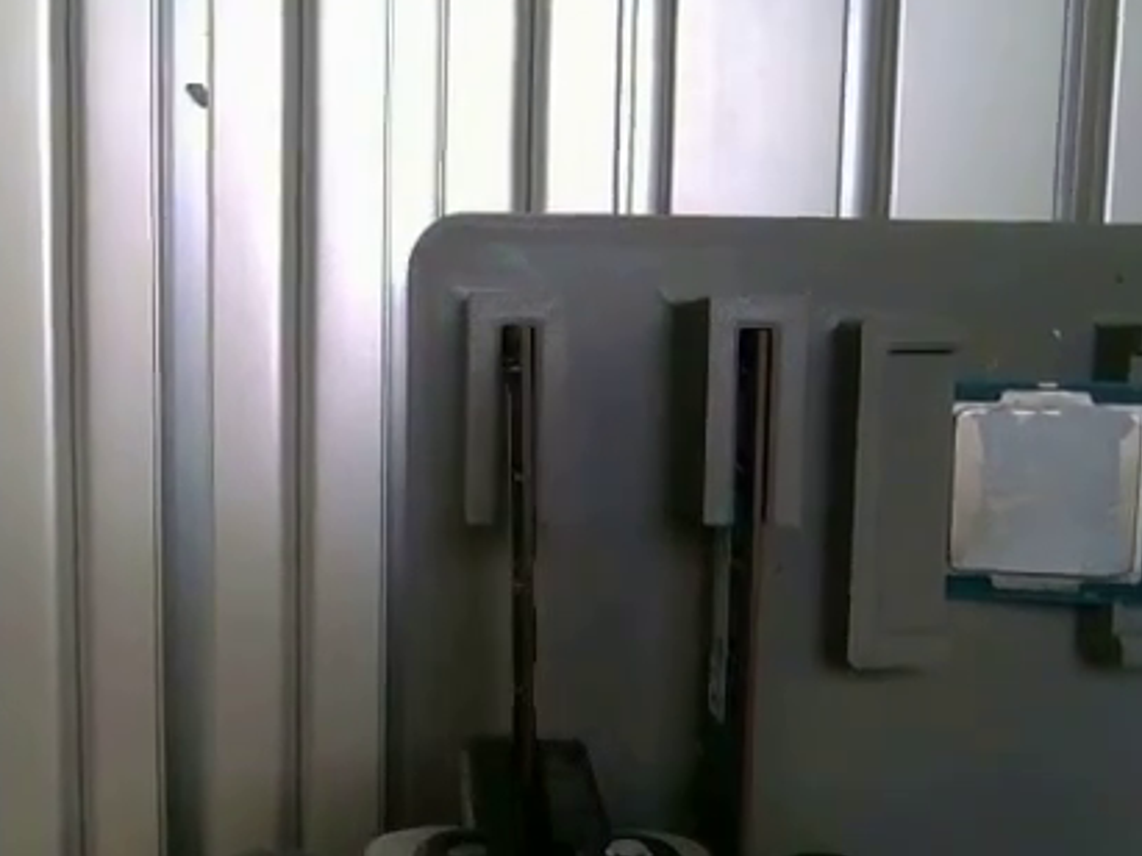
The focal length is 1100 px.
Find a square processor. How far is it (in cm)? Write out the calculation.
Position in the image: (1057, 518)
Endpoints: (1053, 600), (1062, 384)
Size in the image = sqrt((1062 - 1053)^2 + (600 - 384)^2) = 216 px
Actual size: about 3.6 cm
Distance = focal length * actual size / size in the image = 1100 * 3.6 / 216 = 18.3 cm
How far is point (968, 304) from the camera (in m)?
0.184
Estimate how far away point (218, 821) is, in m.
0.197
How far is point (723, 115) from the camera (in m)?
0.188
